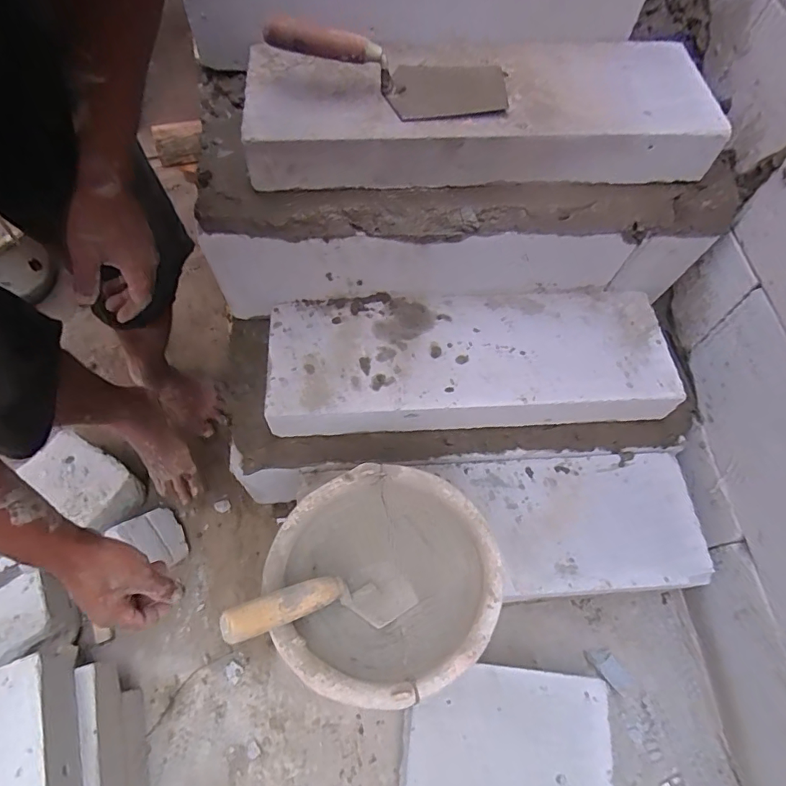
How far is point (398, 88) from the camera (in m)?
0.582
